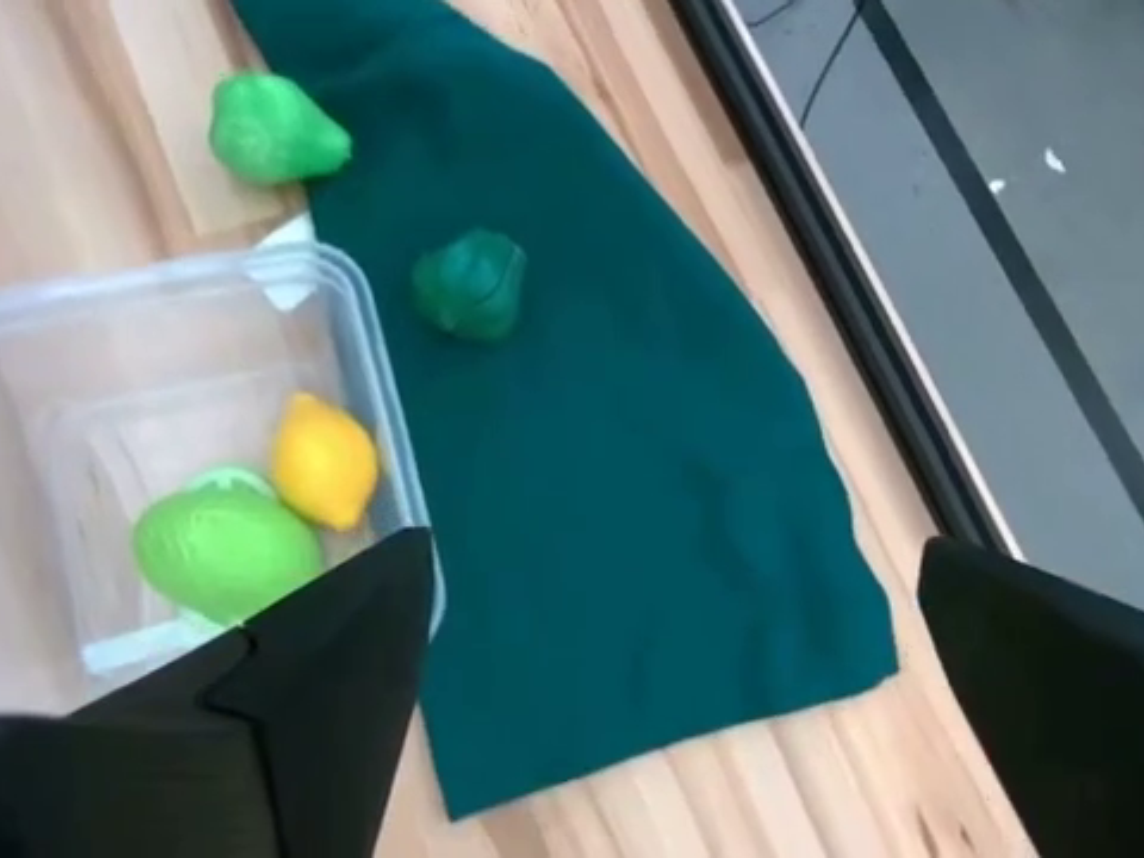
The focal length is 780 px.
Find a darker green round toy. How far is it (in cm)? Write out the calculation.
Location: (470, 275)
Endpoints: (412, 277), (521, 291)
Size in the image = √((521 − 412)² + (291 − 277)²) = 110 px
Real size ≈ 4.9 cm
Distance = focal length × real size / size in the image = 780 × 4.9 / 110 = 34.7 cm
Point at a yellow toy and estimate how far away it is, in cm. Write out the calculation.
Location: (327, 449)
Endpoints: (277, 441), (375, 490)
Size in the image = √((375 − 277)² + (490 − 441)²) = 110 px
Real size ≈ 4.3 cm
Distance = focal length × real size / size in the image = 780 × 4.3 / 110 = 30.5 cm
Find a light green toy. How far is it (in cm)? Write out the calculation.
Location: (280, 141)
Endpoints: (234, 173), (307, 96)
Size in the image = √((307 − 234)² + (173 − 96)²) = 106 px
Real size ≈ 5.0 cm
Distance = focal length × real size / size in the image = 780 × 5.0 / 106 = 36.8 cm
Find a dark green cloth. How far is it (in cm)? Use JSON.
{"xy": [666, 611], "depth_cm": 36.7}
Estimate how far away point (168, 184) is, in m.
0.370
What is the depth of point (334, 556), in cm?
34.3
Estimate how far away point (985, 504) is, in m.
0.406
